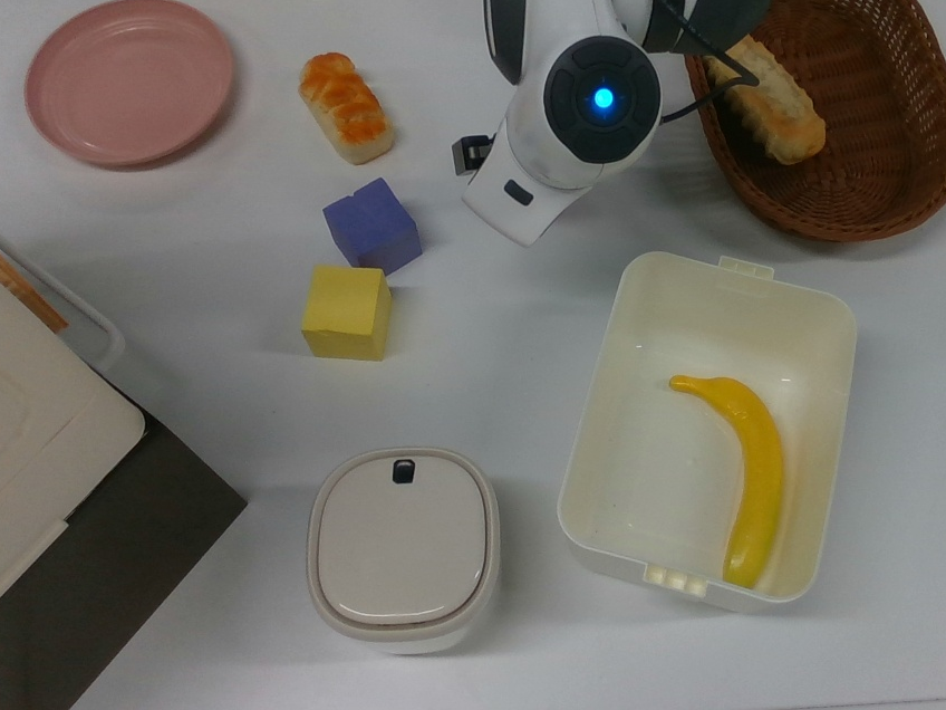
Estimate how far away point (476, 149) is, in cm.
80.2
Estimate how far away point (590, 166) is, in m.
0.590
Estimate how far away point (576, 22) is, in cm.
56.9
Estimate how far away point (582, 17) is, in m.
0.571
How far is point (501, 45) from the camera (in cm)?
61.3
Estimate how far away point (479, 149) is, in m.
0.802
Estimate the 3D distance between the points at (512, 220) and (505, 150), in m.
0.050
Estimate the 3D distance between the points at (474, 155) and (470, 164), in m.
0.008
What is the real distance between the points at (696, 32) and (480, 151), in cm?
23.8
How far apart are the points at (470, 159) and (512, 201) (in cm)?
10.8
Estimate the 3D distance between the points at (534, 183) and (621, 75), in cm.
15.5
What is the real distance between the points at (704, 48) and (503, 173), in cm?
16.4
